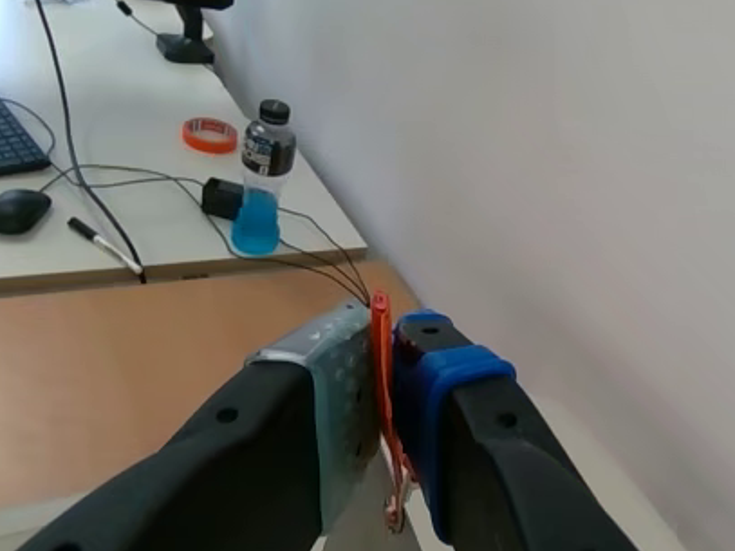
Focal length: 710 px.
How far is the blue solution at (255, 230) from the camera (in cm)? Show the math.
Physical size: about 9.2 cm
Edges: (255, 190), (255, 253)
Size in the image = 253 - 190 = 63 px
Depth = focal length * physical size / size in the image = 710 * 9.2 / 63 = 103.7 cm
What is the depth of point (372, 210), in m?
1.16
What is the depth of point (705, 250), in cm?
66.9
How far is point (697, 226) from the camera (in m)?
0.67
